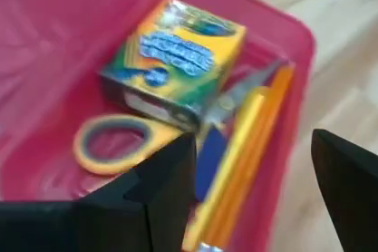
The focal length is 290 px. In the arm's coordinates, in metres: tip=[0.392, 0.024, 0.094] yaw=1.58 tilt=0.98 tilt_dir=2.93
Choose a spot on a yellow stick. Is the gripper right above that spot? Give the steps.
Yellow stick: pixel (247, 130)
Where the gripper would land: (197, 202)
Error right in the picture ≈ 0.031 m
Error up in the picture ≈ 0.051 m
Picture right, in the arm's axes = (cos(yaw), sin(yaw)) = (cos(1.58), sin(1.58)) = (-0.009, 1.000)
Picture up, in the arm's axes = (-sin(yaw), cos(yaw)) = (-1.000, -0.009)
Move = error right × picture right + error up × picture up = 0.031 × (-0.009, 1.000) + 0.051 × (-1.000, -0.009) = (-0.051, 0.031) m
Goal = tip + move = (0.392, 0.024) + (-0.051, 0.031) = (0.341, 0.055) m
Length of the move = √((-0.051)² + 0.031²) = 0.060 m
Lined up (within 0.02 m)? 0.060 ≥ 0.02, so no
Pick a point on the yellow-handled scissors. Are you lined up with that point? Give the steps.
Yellow-handled scissors: pixel (116, 144)
Where the gripper would land: (197, 202)
Error right in the picture ≈ -0.055 m
Error up in the picture ≈ 0.035 m
Picture right, in the arm's axes = (cos(yaw), sin(yaw)) = (cos(1.58), sin(1.58)) = (-0.009, 1.000)
Picture up, in the arm's axes = (-sin(yaw), cos(yaw)) = (-1.000, -0.009)
Move = error right × picture right + error up × picture up = -0.055 × (-0.009, 1.000) + 0.035 × (-1.000, -0.009) = (-0.035, -0.055) m
Goal = tip + move = (0.392, 0.024) + (-0.035, -0.055) = (0.357, -0.031) m
Length of the move = √((-0.035)² + (-0.055)²) = 0.065 m
Lined up (within 0.02 m)? 0.065 ≥ 0.02, so no
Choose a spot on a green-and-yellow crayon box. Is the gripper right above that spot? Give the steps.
Green-and-yellow crayon box: pixel (174, 58)
Where the gripper would land: (197, 202)
Error right in the picture ≈ -0.027 m
Error up in the picture ≈ 0.088 m
Picture right, in the arm's axes = (cos(yaw), sin(yaw)) = (cos(1.58), sin(1.58)) = (-0.009, 1.000)
Picture up, in the arm's axes = (-sin(yaw), cos(yaw)) = (-1.000, -0.009)
Move = error right × picture right + error up × picture up = -0.027 × (-0.009, 1.000) + 0.088 × (-1.000, -0.009) = (-0.088, -0.028) m
Goal = tip + move = (0.392, 0.024) + (-0.088, -0.028) = (0.304, -0.004) m
Length of the move = √((-0.088)² + (-0.028)²) = 0.092 m
Lined up (within 0.02 m)? 0.092 ≥ 0.02, so no
